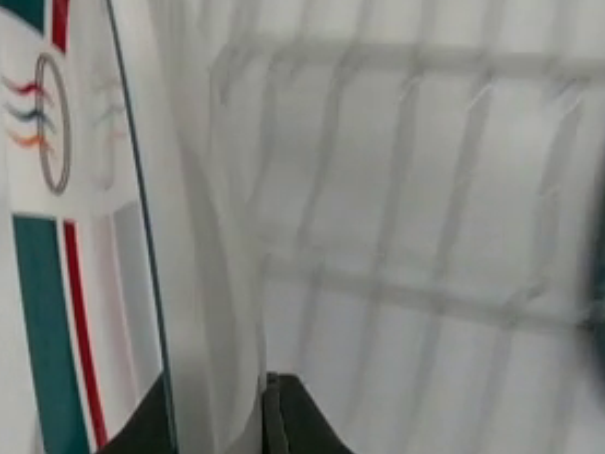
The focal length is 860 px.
Query: what depth is the spot at (361, 254) at
Reply in plain English.
Result: I'd estimate 42.5 cm.
Query: What's the z-distance of the spot at (250, 450) from the camera? Reply in plain English.
Result: I'd estimate 11.1 cm.
Query: What's the distance from my viewpoint to the spot at (451, 345)? Reply in plain English.
Result: It's about 40.4 cm away.
Query: Is the spot at (236, 5) further away from the camera than the spot at (549, 73)?
Result: Yes.
Query: Give an estimate of the distance between the spot at (488, 221) and the spot at (250, 450). Reply in plain English.
Result: Looks like 30.6 cm.
